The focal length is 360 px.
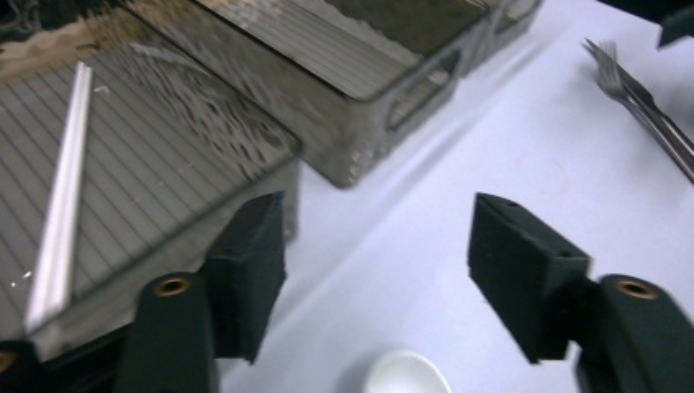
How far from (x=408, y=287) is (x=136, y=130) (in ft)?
0.703

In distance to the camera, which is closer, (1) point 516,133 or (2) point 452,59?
(2) point 452,59

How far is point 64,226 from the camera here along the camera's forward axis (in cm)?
20.2

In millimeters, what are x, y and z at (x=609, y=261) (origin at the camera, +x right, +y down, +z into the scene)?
(173, 42, 232)

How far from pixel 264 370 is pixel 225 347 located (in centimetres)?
11.8

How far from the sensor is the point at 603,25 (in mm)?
417

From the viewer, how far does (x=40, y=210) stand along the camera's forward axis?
0.684 feet

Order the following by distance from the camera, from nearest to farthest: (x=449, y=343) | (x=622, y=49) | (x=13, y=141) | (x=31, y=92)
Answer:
(x=449, y=343), (x=13, y=141), (x=31, y=92), (x=622, y=49)

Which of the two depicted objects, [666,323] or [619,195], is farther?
[619,195]

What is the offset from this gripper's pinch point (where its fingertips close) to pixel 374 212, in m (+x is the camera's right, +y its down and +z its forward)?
(0.008, 0.002, 0.121)

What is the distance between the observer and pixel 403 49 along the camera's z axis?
12.76 inches

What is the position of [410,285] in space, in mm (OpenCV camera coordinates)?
(37, 52, 208)

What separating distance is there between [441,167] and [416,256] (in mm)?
77

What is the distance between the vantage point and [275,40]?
33.2 cm

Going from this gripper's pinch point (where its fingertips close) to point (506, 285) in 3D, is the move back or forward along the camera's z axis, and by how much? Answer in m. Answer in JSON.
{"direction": "back", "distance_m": 0.033}

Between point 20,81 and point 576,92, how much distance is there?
470mm

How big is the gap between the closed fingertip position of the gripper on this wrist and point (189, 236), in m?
0.072

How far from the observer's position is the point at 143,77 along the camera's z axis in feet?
0.855

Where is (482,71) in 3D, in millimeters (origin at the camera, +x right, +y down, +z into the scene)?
(129, -120, 339)

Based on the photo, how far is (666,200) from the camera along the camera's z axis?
0.268 metres

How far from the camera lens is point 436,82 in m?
0.267

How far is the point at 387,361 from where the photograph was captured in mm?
175

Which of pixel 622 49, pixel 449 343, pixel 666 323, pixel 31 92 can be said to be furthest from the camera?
pixel 622 49

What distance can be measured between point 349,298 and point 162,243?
10.8cm

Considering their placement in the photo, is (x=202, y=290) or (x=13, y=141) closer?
(x=202, y=290)

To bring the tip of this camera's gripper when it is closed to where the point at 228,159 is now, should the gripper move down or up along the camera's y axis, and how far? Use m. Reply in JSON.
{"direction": "up", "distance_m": 0.032}

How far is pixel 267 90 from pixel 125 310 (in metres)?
0.152
